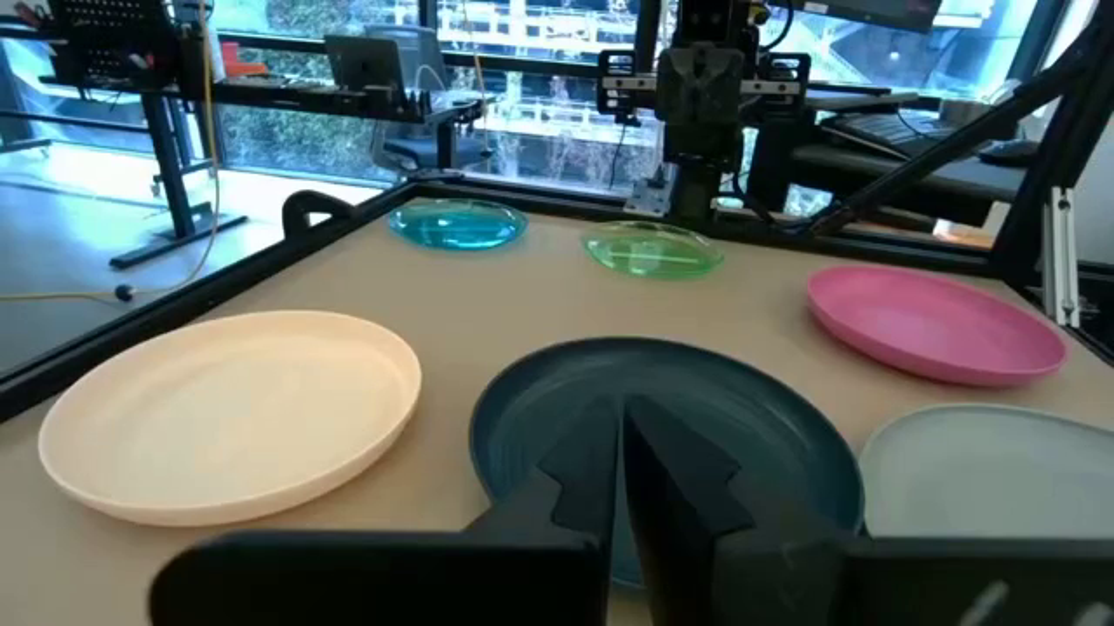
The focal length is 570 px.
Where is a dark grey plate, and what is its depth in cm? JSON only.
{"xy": [737, 406], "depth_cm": 33.9}
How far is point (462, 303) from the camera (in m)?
0.474
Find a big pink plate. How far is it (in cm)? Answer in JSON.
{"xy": [933, 327], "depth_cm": 50.4}
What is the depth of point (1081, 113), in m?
0.555
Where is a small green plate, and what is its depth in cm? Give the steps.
Pixel: (655, 251)
Opposite edges: (583, 242), (721, 257)
Apparent size = sqrt((721 - 583)^2 + (257 - 242)^2) = 139 px
Actual size ≈ 14.8 cm
Depth = focal length * actual size / apparent size = 570 * 14.8 / 139 = 60.7 cm
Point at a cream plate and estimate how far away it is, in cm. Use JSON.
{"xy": [230, 418], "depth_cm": 31.9}
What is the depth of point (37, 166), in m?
3.404
